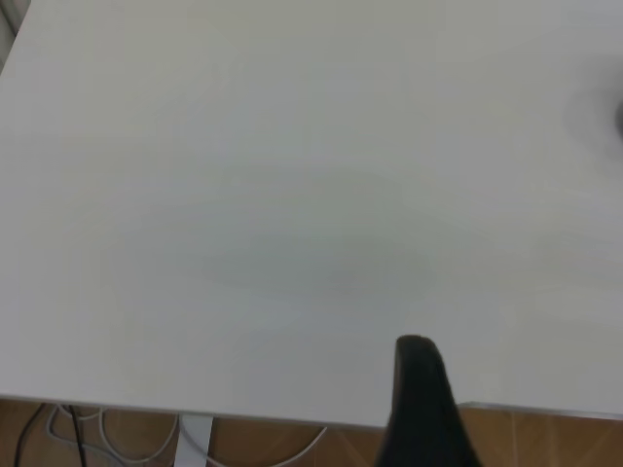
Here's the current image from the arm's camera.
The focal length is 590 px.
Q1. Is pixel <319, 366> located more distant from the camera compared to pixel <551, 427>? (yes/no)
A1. No.

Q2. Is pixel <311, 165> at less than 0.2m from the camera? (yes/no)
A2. No.

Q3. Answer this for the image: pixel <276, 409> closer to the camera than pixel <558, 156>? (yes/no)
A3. Yes.

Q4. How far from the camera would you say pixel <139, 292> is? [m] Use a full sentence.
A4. Measured from the camera, pixel <139, 292> is 0.493m away.

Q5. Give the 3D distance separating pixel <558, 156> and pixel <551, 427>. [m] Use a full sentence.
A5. Pixel <551, 427> lies at a distance from pixel <558, 156> of about 1.079m.

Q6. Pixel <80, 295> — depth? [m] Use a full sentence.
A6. In camera coordinates, pixel <80, 295> has a depth of 0.490m.

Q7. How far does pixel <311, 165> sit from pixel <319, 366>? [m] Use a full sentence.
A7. Pixel <311, 165> lies at a distance from pixel <319, 366> of about 0.187m.

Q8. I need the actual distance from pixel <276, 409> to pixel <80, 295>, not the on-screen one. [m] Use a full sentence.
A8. The straight-line distance between pixel <276, 409> and pixel <80, 295> is 0.186m.

